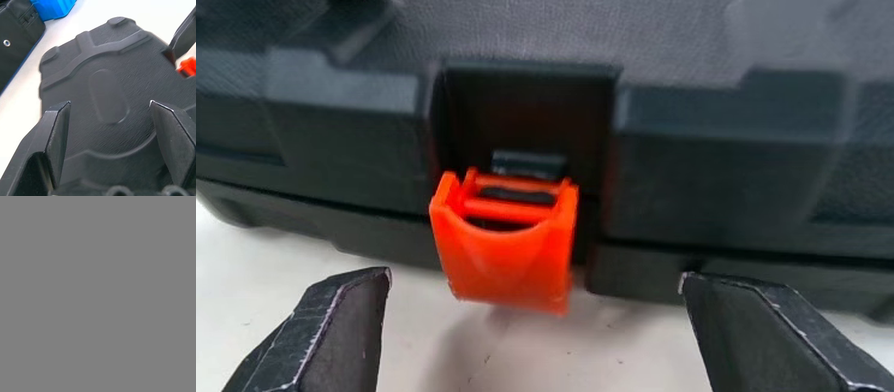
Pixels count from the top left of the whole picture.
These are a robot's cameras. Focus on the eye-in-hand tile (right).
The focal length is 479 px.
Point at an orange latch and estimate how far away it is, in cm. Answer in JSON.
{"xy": [505, 237], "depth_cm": 8.6}
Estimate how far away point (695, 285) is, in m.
0.095
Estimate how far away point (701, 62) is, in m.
0.086
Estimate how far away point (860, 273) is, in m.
0.097
